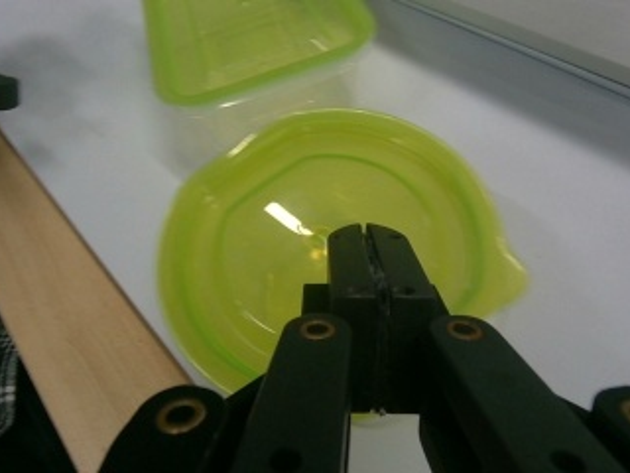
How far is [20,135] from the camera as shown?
0.921ft

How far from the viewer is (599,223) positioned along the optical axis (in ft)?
0.60

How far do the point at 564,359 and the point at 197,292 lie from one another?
13.7 centimetres

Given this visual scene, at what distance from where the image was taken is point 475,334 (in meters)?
0.07

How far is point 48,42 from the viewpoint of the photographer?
1.088 ft

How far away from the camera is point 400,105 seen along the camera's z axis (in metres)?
0.24

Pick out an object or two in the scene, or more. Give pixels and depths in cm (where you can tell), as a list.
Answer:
- wooden strip [60, 296]: 21.8 cm
- rectangular yellow-green container [256, 46]: 28.8 cm
- round yellow-green lid [306, 227]

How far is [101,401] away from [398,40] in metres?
0.26

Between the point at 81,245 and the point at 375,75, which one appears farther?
the point at 375,75

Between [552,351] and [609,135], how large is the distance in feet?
0.39

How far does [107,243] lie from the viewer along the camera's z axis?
8.90 inches

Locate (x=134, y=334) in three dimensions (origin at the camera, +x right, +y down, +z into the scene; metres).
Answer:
(-0.083, 0.045, 0.199)

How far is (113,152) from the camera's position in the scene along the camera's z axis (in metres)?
0.26

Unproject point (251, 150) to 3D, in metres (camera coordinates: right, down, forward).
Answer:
(-0.023, -0.031, 0.154)

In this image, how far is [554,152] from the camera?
0.677 ft

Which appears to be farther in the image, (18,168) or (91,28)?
(91,28)

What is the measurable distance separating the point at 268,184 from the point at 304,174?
0.01 meters

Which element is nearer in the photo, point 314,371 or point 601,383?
point 314,371
